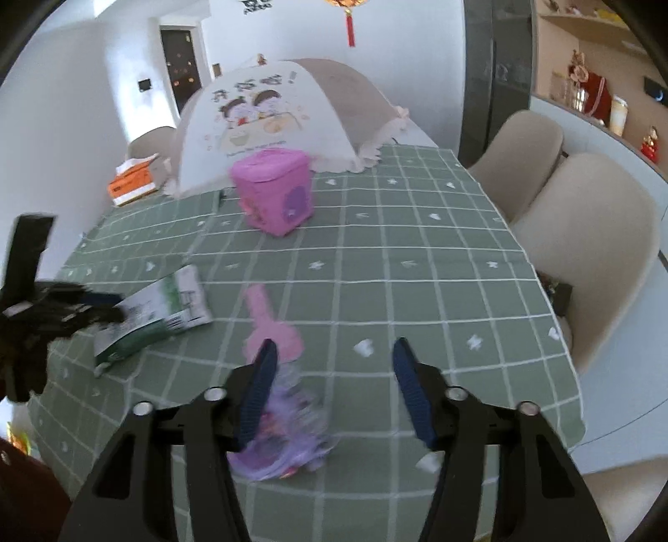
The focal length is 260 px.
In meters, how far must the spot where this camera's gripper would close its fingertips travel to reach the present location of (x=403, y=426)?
0.091

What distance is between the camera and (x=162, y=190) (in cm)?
50.3

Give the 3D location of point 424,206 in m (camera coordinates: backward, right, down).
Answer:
(-0.340, 0.128, -0.105)

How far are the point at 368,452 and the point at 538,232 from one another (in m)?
0.767

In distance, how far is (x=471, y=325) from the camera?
0.211 meters

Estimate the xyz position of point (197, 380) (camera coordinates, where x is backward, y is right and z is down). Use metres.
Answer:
(-0.196, -0.122, 0.089)

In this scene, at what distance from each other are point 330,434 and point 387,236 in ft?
0.739

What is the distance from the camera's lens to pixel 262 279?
0.272 metres

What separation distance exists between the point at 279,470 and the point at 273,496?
0.140 feet

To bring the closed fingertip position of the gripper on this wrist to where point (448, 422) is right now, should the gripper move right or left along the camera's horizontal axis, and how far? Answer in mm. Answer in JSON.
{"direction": "right", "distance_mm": 34}

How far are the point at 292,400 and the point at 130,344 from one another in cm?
19.4

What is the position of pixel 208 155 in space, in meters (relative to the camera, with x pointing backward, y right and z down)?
(-0.424, -0.247, -0.248)

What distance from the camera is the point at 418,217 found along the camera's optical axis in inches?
12.78

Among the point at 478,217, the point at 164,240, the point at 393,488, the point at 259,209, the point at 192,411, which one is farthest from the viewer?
the point at 164,240

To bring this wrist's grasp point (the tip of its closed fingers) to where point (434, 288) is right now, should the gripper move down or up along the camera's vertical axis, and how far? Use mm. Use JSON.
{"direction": "up", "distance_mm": 29}

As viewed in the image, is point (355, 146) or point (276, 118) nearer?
point (276, 118)

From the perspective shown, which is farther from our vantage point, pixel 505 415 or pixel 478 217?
pixel 478 217

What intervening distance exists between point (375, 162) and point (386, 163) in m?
0.021

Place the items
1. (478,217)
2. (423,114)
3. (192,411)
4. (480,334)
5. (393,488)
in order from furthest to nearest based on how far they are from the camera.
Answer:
(423,114) > (478,217) > (480,334) > (393,488) > (192,411)

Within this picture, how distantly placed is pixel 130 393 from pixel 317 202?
345mm

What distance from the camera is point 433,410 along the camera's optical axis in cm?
6.9

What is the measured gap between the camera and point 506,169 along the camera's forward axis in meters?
0.774

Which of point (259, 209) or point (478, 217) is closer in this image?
point (259, 209)

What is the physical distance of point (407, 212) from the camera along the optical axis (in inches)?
13.10

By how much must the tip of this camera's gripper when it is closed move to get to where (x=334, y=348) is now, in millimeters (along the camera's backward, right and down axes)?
(-82, -1, 20)

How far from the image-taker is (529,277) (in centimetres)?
23.9

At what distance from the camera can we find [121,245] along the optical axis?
366 mm
